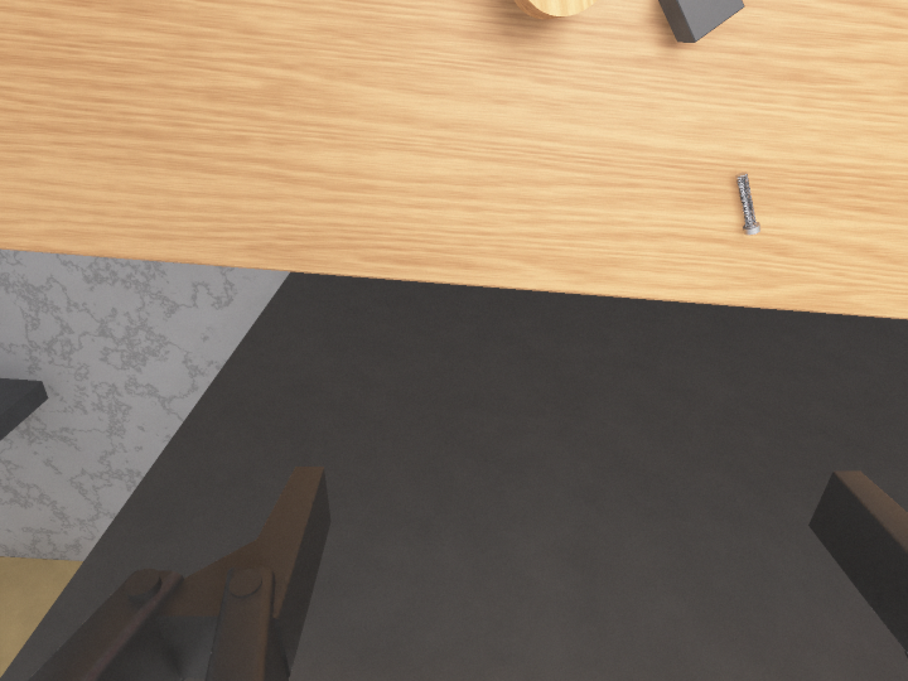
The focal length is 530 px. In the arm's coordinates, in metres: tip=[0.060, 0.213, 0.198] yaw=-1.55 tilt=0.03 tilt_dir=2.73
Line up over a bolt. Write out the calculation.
Bolt: pixel (747, 206)
Going straight down, the gripper lands at: (499, 195)
Error right in the image ≈ 0.145 m
Error up in the image ≈ -0.003 m
Image right, in the arm's axes = (cos(yaw), sin(yaw)) = (cos(-1.55), sin(-1.55)) = (0.021, -1.000)
Image up, in the arm's axes = (-sin(yaw), cos(yaw)) = (1.000, 0.021)
Move = error right × image right + error up × image up = 0.145 × (0.021, -1.000) + (-0.003) × (1.000, 0.021) = (0.000, -0.145) m
Goal = tip + move = (0.060, 0.213) + (0.000, -0.145) = (0.060, 0.068) m
Distance to move = √(0.000² + (-0.145)²) = 0.145 m
Lined up already (within 0.02 m)? 0.145 ≥ 0.02, so no
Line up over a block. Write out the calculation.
Block: pixel (698, 17)
Going straight down, the gripper lands at: (499, 195)
Error right in the image ≈ 0.087 m
Error up in the image ≈ 0.090 m
Image right, in the arm's axes = (cos(yaw), sin(yaw)) = (cos(-1.55), sin(-1.55)) = (0.021, -1.000)
Image up, in the arm's axes = (-sin(yaw), cos(yaw)) = (1.000, 0.021)
Move = error right × image right + error up × image up = 0.087 × (0.021, -1.000) + 0.090 × (1.000, 0.021) = (0.092, -0.085) m
Goal = tip + move = (0.060, 0.213) + (0.092, -0.085) = (0.152, 0.128) m
Distance to move = √(0.092² + (-0.085)²) = 0.125 m
Lined up already (within 0.02 m)? 0.125 ≥ 0.02, so no
